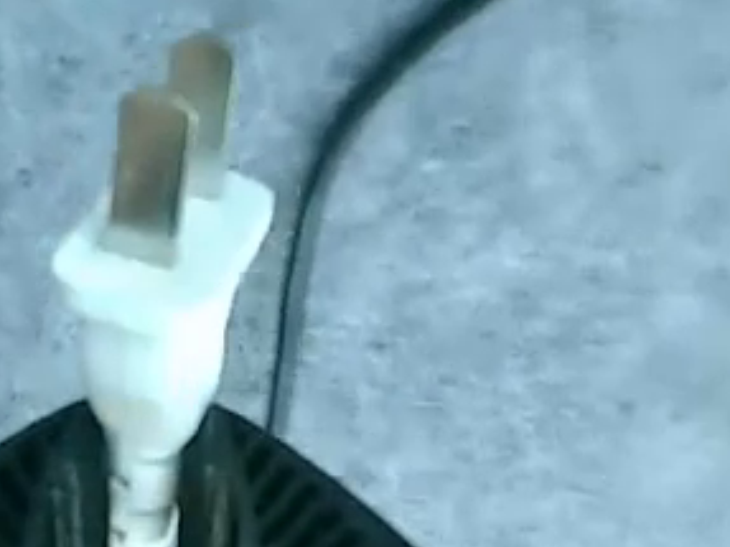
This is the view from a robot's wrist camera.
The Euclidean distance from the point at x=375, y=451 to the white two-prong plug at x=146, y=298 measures 11.3cm.
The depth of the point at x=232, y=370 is 20.0cm.
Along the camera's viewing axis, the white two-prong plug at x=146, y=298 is 10.5cm out.
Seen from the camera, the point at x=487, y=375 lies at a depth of 20.2cm.
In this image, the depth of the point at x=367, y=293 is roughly 19.2cm.
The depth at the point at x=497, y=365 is 20.1cm.
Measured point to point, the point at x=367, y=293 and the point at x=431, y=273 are 1.1cm apart.
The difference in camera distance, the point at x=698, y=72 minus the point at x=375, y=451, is -3.9cm.
